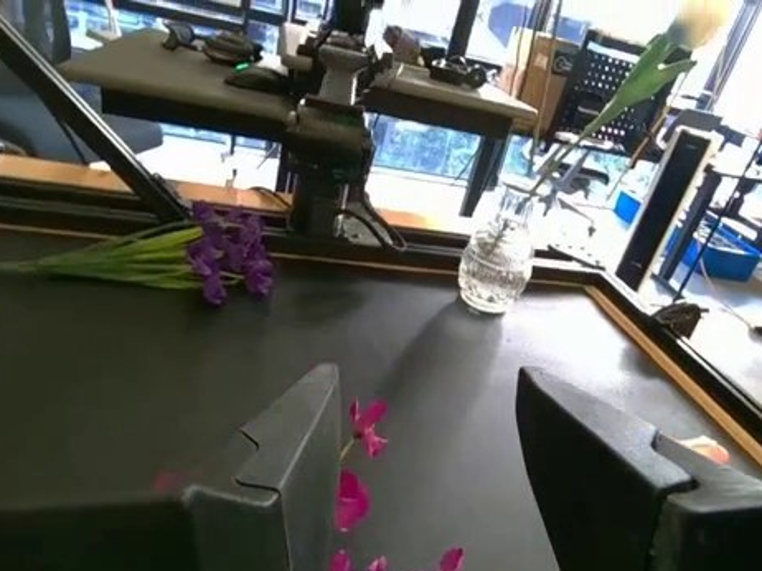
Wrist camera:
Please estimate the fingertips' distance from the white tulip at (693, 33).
Roughly 44.1 centimeters.

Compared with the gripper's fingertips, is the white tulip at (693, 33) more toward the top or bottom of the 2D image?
Top.

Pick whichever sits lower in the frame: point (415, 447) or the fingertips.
Point (415, 447).

